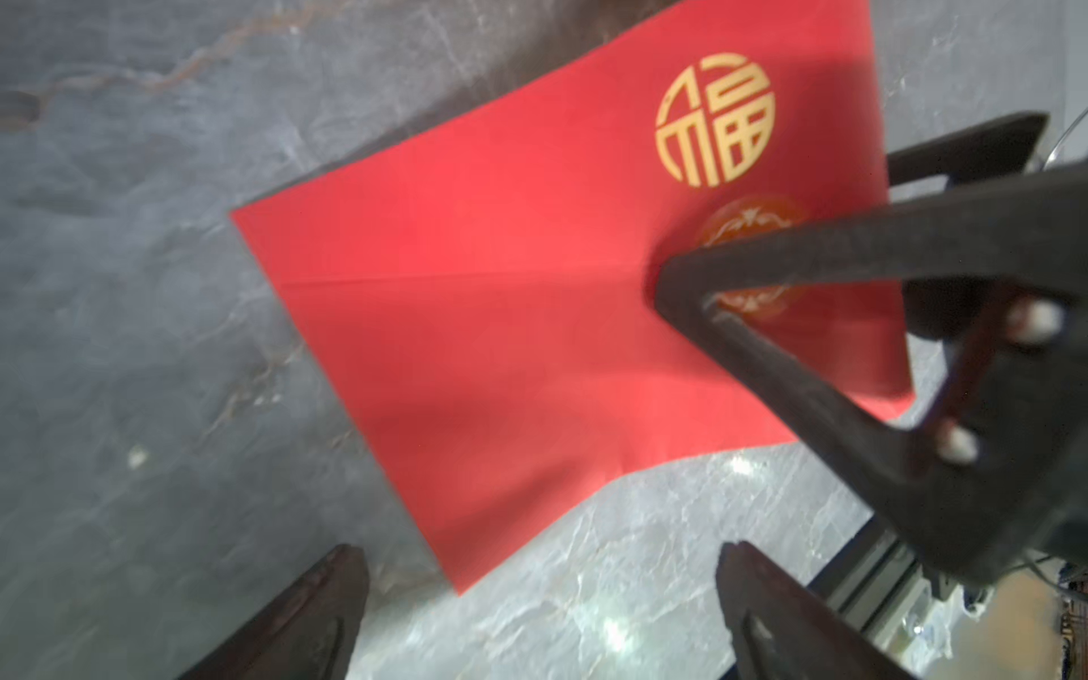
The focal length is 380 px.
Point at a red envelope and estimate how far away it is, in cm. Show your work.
Position in the image: (500, 323)
Opposite edges: (535, 80), (710, 453)
Apparent size = √((710 - 535)² + (453 - 80)²) = 412 px
Actual size ≈ 12.5 cm
Distance from the camera = focal length · actual size / apparent size = 380 · 12.5 / 412 = 11.5 cm
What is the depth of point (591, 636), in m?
0.14
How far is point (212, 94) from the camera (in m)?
0.08
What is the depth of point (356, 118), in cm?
9.3
